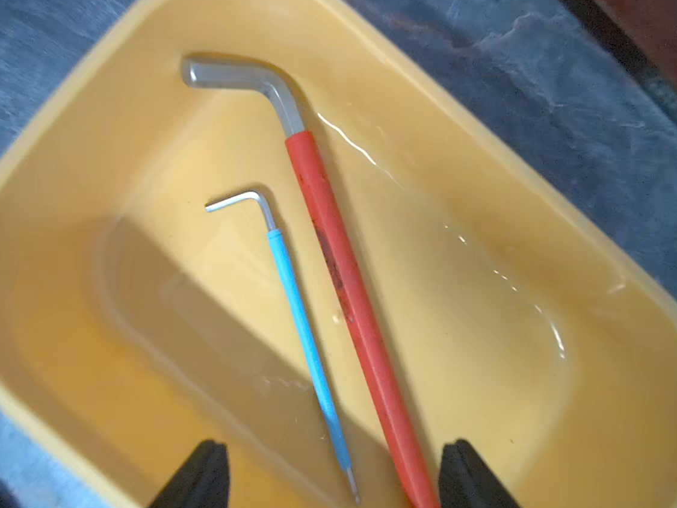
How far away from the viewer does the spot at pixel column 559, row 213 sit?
14.0 cm, roughly.

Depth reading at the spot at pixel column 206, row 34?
Somewhere near 15.0 cm.

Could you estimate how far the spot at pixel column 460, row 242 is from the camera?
Roughly 19.8 cm from the viewpoint.

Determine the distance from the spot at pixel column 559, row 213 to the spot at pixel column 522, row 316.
approx 7.5 cm

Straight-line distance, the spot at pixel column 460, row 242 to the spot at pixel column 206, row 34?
My estimate is 13.9 cm.

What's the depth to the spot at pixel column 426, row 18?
That's 19.8 cm.

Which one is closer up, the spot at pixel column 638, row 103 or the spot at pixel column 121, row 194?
The spot at pixel column 121, row 194 is closest.

